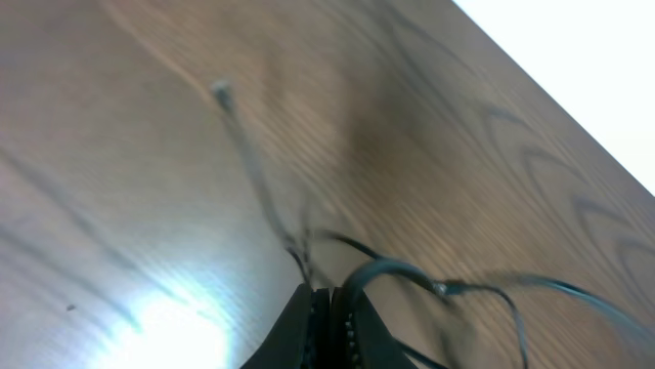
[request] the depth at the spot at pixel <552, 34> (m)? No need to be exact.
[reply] 0.42 m or so.
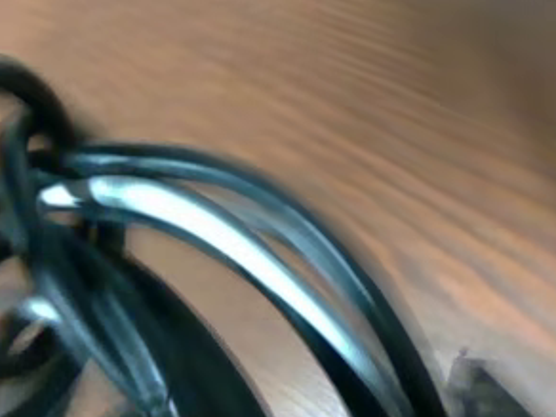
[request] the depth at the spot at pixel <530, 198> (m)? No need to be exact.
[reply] 0.28 m or so.
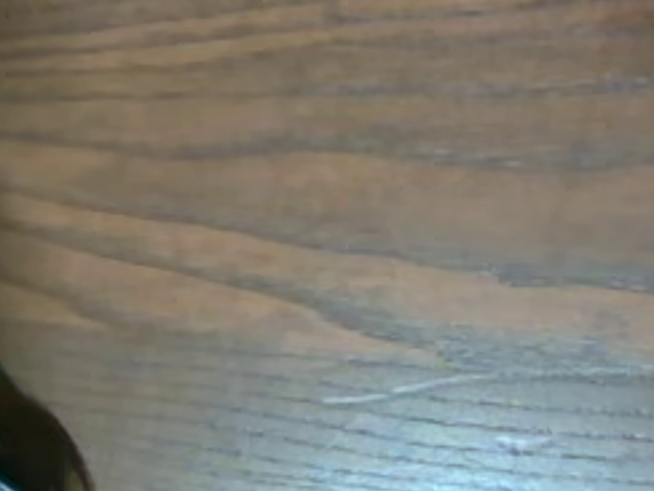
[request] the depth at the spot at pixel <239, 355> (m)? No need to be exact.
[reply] 0.24 m or so.
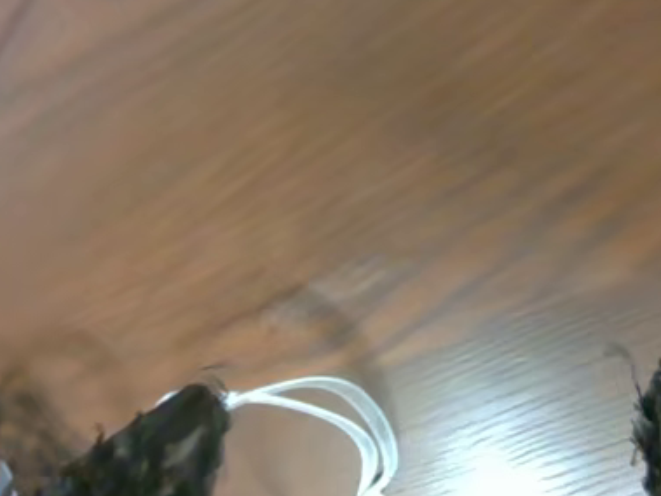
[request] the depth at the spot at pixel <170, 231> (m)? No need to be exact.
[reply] 0.34 m or so.
